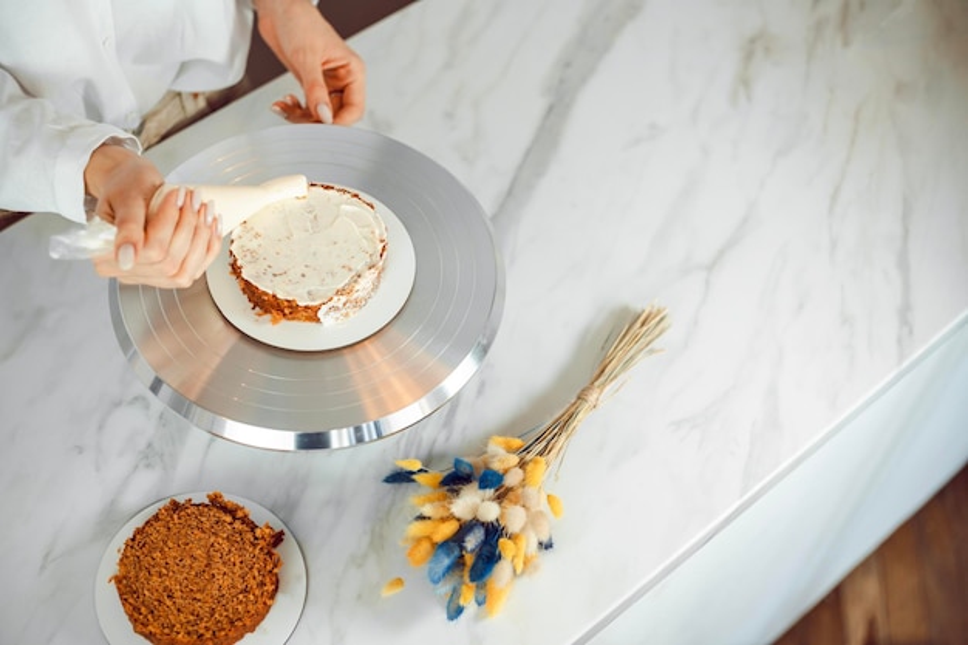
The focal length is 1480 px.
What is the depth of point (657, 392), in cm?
120.9
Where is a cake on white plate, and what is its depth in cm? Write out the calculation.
Pixel: (311, 255)
Edges: (235, 279), (385, 234)
Span in the image = sqrt((385 - 235)^2 + (279 - 234)^2) = 157 px
Actual span: about 12.0 cm
Distance from the camera = focal length * actual span / span in the image = 1480 * 12.0 / 157 = 113.1 cm
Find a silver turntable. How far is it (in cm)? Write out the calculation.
Pixel: (348, 373)
Edges: (153, 392), (487, 228)
Span in the image = sqrt((487 - 153)^2 + (392 - 228)^2) = 372 px
Actual span: about 28.3 cm
Distance from the camera = focal length * actual span / span in the image = 1480 * 28.3 / 372 = 112.6 cm
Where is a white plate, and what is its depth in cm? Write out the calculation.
Pixel: (330, 331)
Edges: (228, 319), (415, 276)
Span in the image = sqrt((415 - 228)^2 + (319 - 276)^2) = 192 px
Actual span: about 14.7 cm
Distance from the camera = focal length * actual span / span in the image = 1480 * 14.7 / 192 = 113.3 cm
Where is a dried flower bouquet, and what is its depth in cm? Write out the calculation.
Pixel: (504, 492)
Edges: (387, 594), (659, 310)
Span in the image = sqrt((659 - 387)^2 + (594 - 310)^2) = 393 px
Actual span: about 28.8 cm
Distance from the camera = focal length * actual span / span in the image = 1480 * 28.8 / 393 = 108.5 cm
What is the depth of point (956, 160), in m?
1.395
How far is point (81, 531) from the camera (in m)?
1.108
